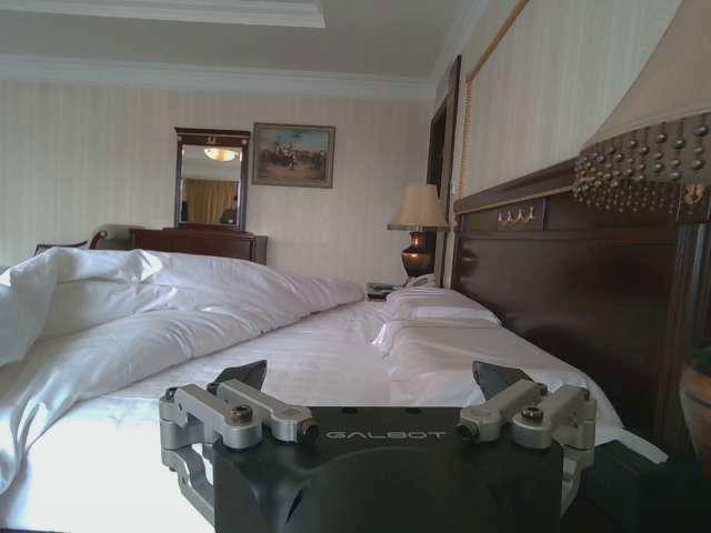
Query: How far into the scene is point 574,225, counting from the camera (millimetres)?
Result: 1171mm
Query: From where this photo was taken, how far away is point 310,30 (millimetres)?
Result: 3342mm
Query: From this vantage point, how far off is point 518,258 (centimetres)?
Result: 158.0cm
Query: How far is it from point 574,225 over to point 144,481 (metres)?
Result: 1.167m
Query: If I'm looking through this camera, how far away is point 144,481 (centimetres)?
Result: 77.3cm
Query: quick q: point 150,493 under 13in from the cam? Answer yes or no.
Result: no
